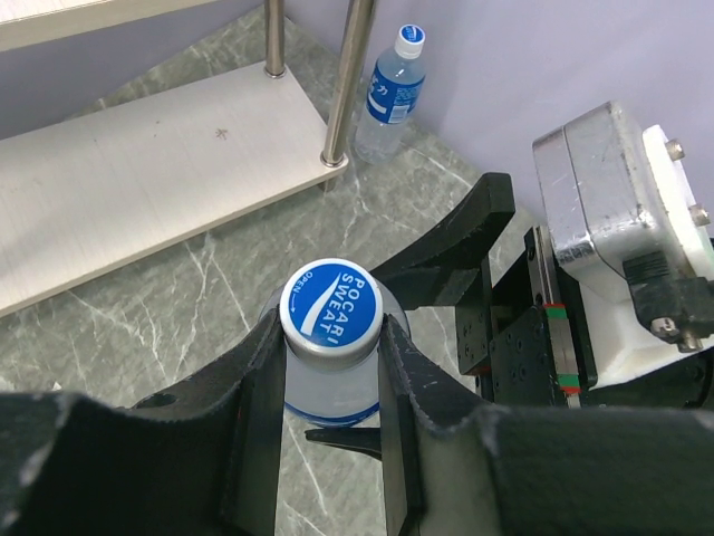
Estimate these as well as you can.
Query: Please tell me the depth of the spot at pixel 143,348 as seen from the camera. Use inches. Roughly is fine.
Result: approximately 20 inches
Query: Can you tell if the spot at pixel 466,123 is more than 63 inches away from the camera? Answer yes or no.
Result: no
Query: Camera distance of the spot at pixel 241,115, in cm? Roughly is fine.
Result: approximately 57 centimetres
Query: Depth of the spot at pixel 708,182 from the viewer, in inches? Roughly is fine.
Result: approximately 19 inches
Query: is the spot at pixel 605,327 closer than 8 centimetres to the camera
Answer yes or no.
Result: no
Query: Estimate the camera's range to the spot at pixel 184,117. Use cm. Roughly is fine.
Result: approximately 55 centimetres
